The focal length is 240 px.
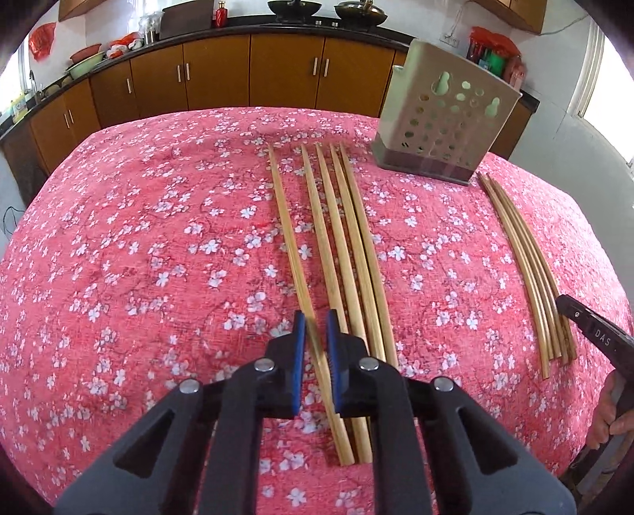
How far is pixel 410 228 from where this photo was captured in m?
0.185

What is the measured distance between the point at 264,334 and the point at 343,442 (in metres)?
0.071

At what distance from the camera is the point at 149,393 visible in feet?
0.307

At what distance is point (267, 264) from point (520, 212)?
340 mm

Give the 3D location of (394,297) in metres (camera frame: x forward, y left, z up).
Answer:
(0.149, -0.051, -0.025)

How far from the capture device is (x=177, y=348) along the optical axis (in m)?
0.112

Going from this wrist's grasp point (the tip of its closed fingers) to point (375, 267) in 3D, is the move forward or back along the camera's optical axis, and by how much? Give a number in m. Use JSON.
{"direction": "forward", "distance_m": 0.025}

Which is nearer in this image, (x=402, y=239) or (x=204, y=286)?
(x=204, y=286)

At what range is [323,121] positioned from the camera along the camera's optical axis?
28.7 centimetres

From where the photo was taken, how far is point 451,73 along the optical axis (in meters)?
0.140

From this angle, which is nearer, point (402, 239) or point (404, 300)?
point (404, 300)

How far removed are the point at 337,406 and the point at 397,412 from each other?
0.021m

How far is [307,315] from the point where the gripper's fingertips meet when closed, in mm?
6

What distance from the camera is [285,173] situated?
0.686 ft

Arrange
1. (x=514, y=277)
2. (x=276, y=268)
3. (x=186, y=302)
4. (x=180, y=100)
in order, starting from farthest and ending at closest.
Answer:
(x=180, y=100) > (x=514, y=277) > (x=276, y=268) > (x=186, y=302)

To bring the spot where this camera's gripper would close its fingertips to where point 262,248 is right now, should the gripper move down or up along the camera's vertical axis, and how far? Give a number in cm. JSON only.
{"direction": "up", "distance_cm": 4.2}

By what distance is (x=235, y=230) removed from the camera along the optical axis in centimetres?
16.5

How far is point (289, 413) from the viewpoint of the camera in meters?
0.064

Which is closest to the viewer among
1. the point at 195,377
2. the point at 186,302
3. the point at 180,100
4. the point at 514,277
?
the point at 195,377

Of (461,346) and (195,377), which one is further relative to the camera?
(461,346)

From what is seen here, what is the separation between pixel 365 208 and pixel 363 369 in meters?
0.144

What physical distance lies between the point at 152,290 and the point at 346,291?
0.122 m

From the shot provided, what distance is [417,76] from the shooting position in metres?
0.150

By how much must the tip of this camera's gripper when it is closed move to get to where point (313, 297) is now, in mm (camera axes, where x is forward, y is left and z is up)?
(13, 1, 12)

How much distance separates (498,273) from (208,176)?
27.6 cm

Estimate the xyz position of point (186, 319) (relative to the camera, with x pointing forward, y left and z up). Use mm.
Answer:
(123, 74, -35)

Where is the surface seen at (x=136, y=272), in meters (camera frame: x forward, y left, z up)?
(0.133, 0.122, -0.009)
